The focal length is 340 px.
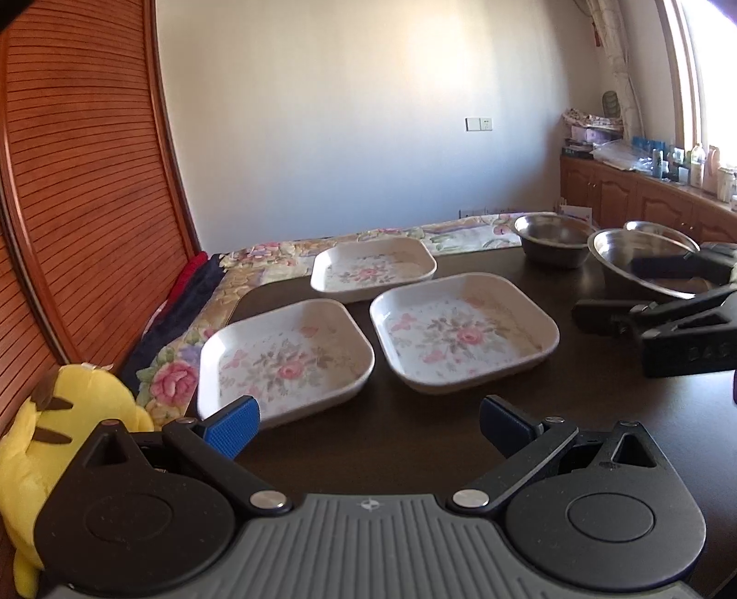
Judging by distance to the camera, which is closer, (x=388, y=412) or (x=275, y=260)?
(x=388, y=412)

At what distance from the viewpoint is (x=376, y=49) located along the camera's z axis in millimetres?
1521

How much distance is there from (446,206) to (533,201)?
60.8 centimetres

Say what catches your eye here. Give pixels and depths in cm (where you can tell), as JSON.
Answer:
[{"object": "yellow plush toy", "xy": [60, 442]}, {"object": "dark worktop", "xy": [414, 437], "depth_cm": 22.1}]

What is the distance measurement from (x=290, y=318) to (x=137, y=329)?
0.70 m

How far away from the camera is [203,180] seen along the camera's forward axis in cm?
183.9

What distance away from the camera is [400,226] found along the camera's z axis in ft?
6.83

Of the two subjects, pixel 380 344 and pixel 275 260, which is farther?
pixel 275 260

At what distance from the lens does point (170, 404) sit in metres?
0.59

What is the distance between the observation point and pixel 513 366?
0.24 m

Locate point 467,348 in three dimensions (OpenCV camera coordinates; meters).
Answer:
(0.080, 0.023, 0.287)

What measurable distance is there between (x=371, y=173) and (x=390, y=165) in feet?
0.39

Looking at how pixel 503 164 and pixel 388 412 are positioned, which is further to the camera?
pixel 503 164

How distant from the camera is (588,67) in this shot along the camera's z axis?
1.49 m

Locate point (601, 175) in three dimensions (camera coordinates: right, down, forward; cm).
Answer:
(127.4, -81.0, 149.1)

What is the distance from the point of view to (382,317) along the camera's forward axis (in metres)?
0.34

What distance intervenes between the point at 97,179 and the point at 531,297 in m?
0.97

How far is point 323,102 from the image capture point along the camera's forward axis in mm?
1675
